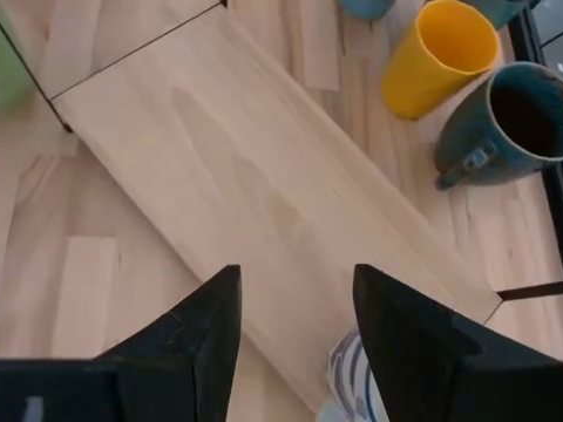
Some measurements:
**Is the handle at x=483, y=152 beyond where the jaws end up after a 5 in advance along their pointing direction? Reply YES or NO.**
YES.

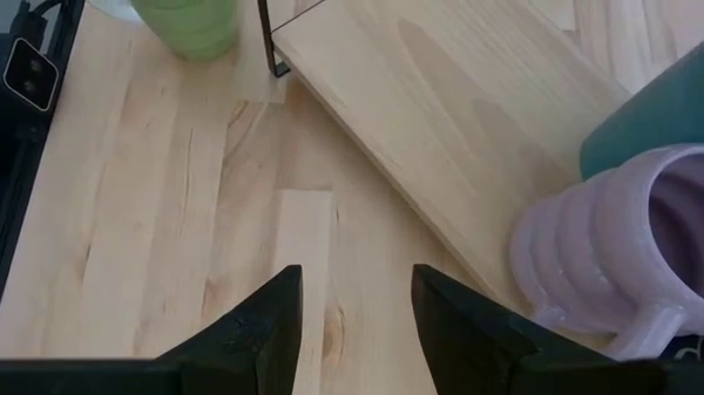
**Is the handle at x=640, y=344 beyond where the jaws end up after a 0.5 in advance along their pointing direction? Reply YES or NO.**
YES.

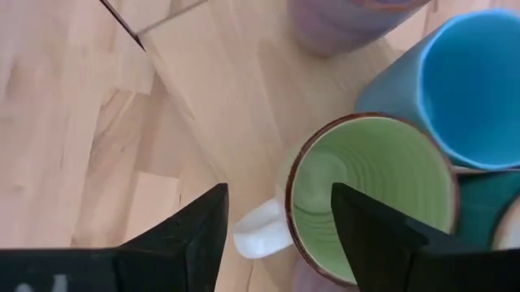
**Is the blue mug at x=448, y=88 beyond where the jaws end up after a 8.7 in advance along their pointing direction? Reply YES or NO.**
NO.

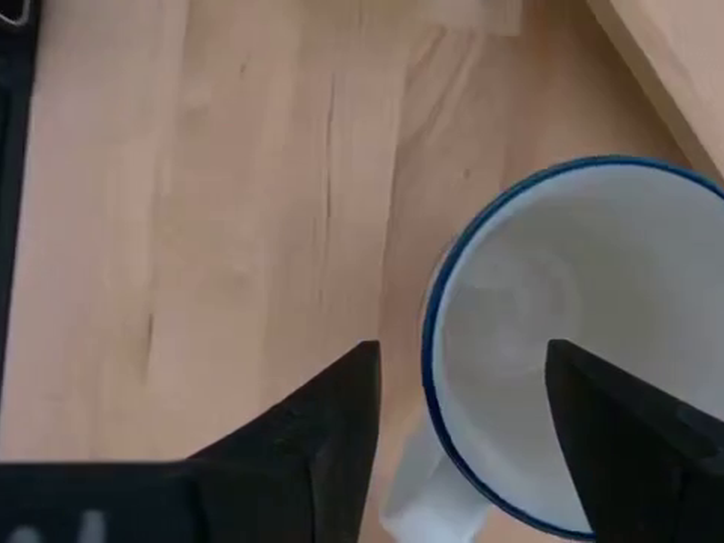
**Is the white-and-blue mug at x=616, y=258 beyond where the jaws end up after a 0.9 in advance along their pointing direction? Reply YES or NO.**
YES.

